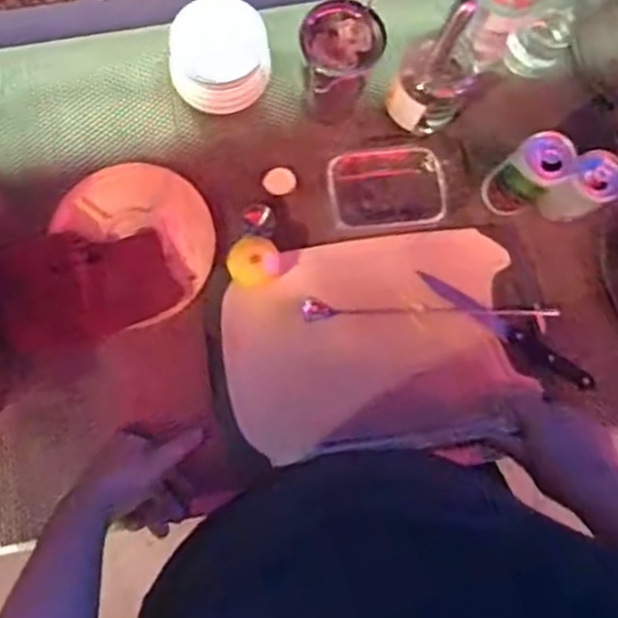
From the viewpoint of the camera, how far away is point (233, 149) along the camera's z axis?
845 millimetres

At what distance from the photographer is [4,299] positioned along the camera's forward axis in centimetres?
79.3

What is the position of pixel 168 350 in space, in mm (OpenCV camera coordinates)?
(-167, 45, 832)

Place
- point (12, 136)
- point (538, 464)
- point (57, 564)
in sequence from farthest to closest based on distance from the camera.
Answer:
point (12, 136), point (538, 464), point (57, 564)

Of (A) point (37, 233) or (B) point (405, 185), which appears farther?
(B) point (405, 185)

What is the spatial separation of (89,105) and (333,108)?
1.081ft

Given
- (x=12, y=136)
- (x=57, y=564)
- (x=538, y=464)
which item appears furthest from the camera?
(x=12, y=136)

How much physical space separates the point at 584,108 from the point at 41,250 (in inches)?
27.57

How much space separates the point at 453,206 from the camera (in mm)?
880

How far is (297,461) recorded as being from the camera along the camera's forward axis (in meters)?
0.825

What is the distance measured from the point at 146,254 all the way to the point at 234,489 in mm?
279

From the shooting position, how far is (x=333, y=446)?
0.832m

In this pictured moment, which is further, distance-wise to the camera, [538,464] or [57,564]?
[538,464]

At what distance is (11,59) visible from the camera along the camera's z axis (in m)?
0.842

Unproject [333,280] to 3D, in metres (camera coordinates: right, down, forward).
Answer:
(0.026, -0.038, 0.835)

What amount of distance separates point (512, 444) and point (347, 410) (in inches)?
7.08

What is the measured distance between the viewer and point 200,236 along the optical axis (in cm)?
83.1

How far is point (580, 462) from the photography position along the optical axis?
2.336 ft

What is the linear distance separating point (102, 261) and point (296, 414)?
0.283m

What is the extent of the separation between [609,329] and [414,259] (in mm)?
243

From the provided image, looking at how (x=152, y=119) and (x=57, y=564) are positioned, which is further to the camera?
(x=152, y=119)

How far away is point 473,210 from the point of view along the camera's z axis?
88.2cm

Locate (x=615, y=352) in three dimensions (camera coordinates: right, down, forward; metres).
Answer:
(0.354, 0.043, 0.867)
